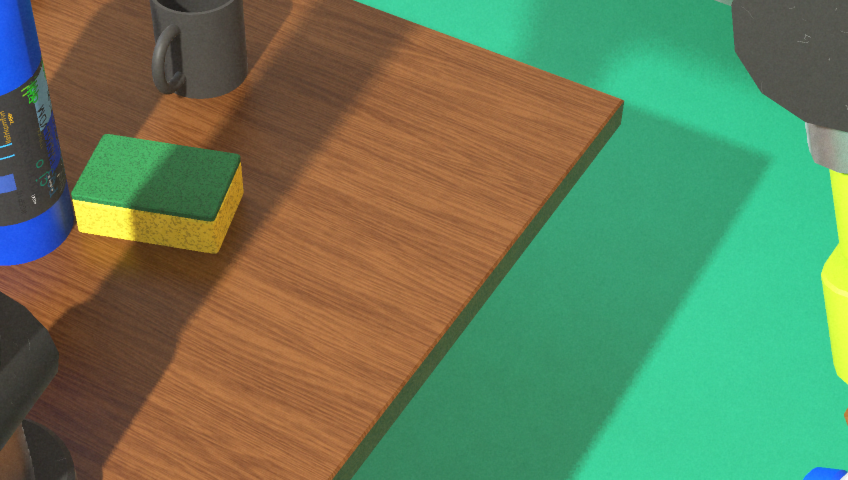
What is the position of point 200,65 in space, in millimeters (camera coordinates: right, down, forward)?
(-181, -142, 1206)

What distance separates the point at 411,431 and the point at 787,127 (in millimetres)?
783

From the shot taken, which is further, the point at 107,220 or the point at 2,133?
the point at 107,220

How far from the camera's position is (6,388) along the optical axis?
828mm

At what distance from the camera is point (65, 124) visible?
1204mm

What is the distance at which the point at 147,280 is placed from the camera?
3.554ft

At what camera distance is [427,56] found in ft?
4.189

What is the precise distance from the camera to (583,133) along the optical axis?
3.968 feet

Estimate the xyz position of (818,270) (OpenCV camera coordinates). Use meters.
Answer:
(0.520, 0.040, 1.957)

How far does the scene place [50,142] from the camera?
1.051 m

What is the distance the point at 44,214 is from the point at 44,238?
0.87 inches

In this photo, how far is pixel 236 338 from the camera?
104.5cm

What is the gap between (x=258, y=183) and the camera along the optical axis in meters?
1.159

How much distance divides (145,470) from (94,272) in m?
0.187

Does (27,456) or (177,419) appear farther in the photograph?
(177,419)

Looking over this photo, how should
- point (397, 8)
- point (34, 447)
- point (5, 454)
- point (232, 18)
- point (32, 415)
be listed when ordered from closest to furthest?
point (5, 454) → point (34, 447) → point (32, 415) → point (232, 18) → point (397, 8)

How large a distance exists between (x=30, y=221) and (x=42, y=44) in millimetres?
263
